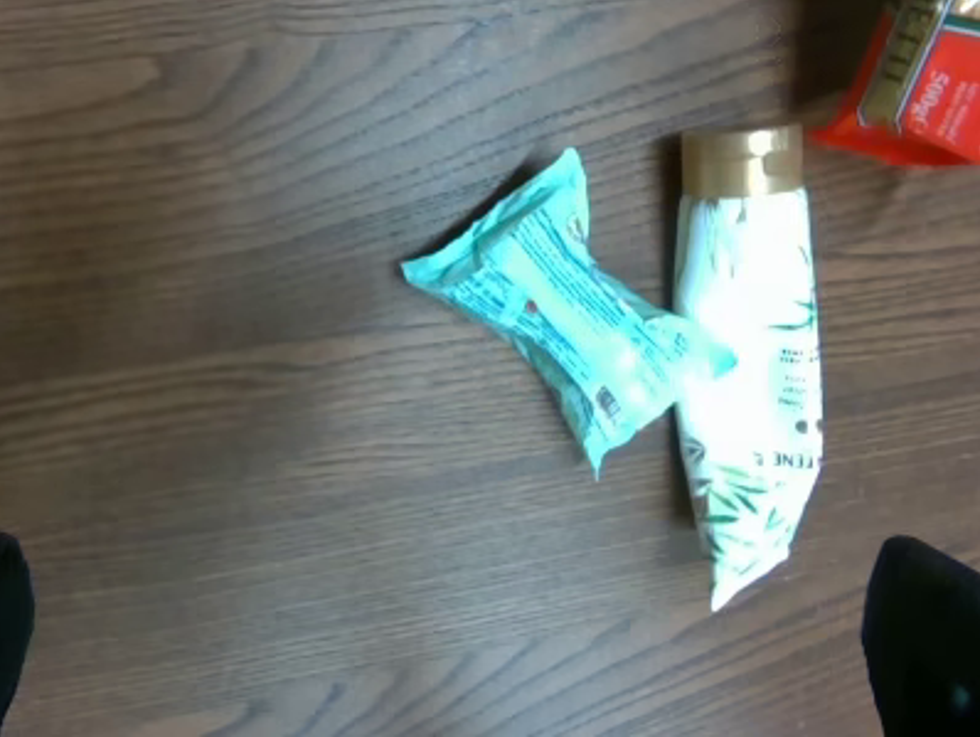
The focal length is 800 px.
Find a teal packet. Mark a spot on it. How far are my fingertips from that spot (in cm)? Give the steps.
Where the fingertips would meet: pixel (428, 579), depth ≈ 9.5 cm
Teal packet: pixel (616, 353), depth ≈ 32.9 cm
Forward = object depth - fingertip depth = 32.9 - 9.5 = 23.4 cm
Right of the fingertips ≈ 7.5 cm
Down from the fingertips ≈ -1.0 cm
Total distance = sqrt(forward^2 + right^2 + down^2) = sqrt(23.4^2 + 7.5^2 + (-1.0)^2) = 24.6 cm
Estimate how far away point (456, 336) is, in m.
0.354
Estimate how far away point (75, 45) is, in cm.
31.4
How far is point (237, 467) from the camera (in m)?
0.349
